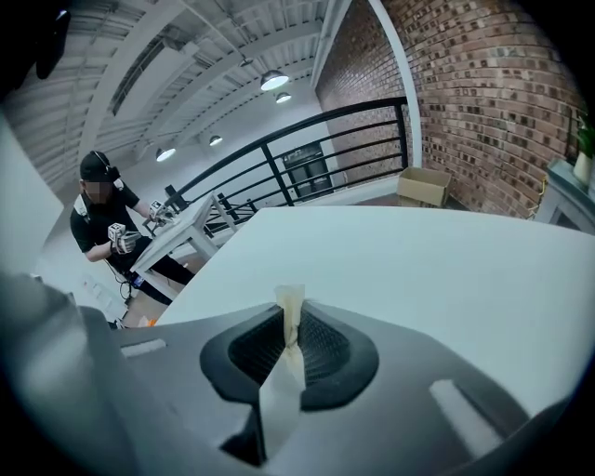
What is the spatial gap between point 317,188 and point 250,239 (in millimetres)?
6617

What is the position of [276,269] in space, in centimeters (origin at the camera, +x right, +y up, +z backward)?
(-2.1, -4.2, -15.9)

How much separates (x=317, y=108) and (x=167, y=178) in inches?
232.66

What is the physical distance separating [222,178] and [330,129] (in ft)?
14.947

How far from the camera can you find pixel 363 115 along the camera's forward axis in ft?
6.112

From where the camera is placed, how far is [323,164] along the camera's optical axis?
5695mm

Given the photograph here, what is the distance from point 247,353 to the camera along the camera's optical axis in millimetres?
64

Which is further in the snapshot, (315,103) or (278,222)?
(315,103)

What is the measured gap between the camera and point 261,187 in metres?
5.348

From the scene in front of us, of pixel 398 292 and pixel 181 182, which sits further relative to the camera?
pixel 181 182

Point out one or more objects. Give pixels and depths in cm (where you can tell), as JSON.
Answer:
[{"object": "table", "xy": [419, 271], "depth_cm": 9.2}, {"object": "tissue", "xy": [290, 300]}]

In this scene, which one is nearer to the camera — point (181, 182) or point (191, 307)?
point (191, 307)

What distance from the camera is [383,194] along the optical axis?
49.59 inches

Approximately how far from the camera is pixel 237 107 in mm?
3951

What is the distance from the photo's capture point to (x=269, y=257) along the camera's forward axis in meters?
0.178

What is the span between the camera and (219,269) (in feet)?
0.654

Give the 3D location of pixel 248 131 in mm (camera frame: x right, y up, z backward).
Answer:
(-1769, 3894, -4584)

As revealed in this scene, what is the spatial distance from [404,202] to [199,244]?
1.591 metres
